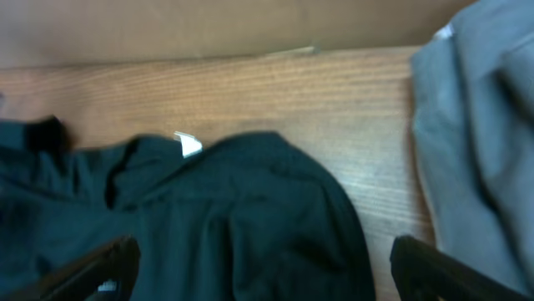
Prompt: How far does the hand have to reach forward to get level with the grey garment @ (473, 67)?
Response: 0.097m

Prompt: Along the tool's up/down axis, how far is the grey garment @ (473, 67) from the gripper's pointing line?
Response: up by 0.049m

Prompt: If the jaws kept going straight ahead, would they pass within 0.037m of the black cloth @ (236, 213)? Yes or no?
Response: no

